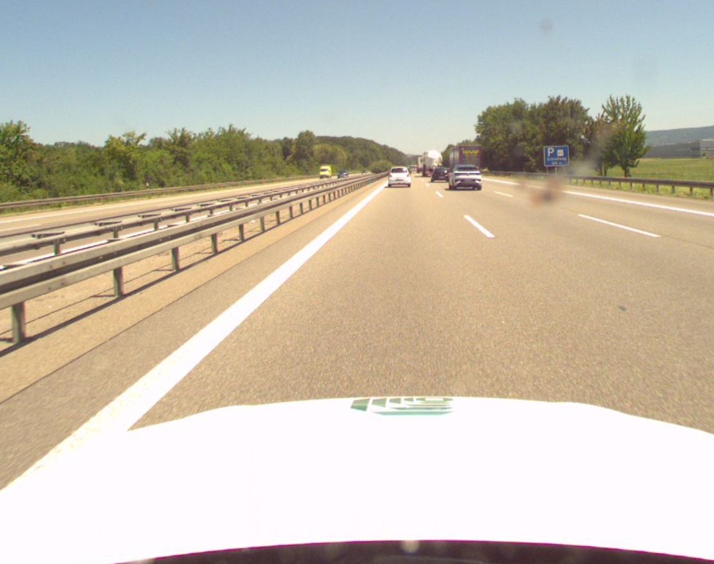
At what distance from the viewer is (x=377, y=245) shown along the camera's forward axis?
40.5ft

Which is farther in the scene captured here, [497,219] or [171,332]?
[497,219]

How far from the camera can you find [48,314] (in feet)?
24.0

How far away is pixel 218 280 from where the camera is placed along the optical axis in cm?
883

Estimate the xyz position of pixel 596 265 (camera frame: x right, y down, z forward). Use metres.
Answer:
(3.64, -0.25, 9.41)

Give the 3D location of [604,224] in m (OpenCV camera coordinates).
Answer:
(6.30, -1.42, 15.62)

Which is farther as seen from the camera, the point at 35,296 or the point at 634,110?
the point at 634,110

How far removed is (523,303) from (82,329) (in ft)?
14.8

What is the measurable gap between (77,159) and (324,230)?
149ft

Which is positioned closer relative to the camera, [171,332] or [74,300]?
[171,332]

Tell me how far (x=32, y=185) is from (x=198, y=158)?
36.8 meters

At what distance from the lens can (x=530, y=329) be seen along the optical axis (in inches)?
232

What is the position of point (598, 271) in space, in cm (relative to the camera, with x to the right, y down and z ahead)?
(346, -15, 891)

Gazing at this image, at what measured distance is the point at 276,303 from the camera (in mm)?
7289

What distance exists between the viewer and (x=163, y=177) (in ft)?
219

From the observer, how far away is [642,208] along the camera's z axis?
2105 centimetres

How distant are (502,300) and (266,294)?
2.96 metres

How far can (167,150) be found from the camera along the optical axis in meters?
71.3

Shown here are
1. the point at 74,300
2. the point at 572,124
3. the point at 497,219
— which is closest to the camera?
the point at 74,300

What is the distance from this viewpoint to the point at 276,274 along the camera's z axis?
364 inches

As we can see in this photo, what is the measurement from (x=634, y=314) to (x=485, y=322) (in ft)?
5.13

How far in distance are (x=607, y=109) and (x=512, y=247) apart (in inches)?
1867

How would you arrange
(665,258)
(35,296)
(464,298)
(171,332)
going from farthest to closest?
(665,258) > (464,298) > (171,332) > (35,296)
